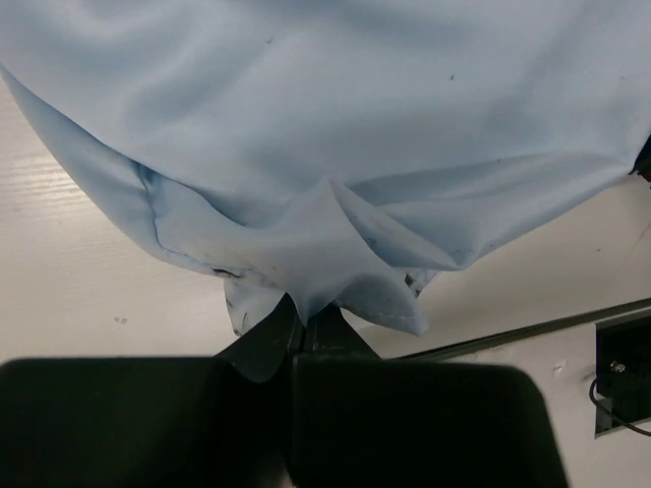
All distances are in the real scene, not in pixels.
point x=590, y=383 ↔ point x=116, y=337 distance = 441 mm.
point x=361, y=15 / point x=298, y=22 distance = 36 mm.
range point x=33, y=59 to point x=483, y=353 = 385 mm.
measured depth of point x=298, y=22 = 217 mm.
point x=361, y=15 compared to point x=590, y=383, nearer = Point x=361, y=15.
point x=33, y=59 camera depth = 194 mm.
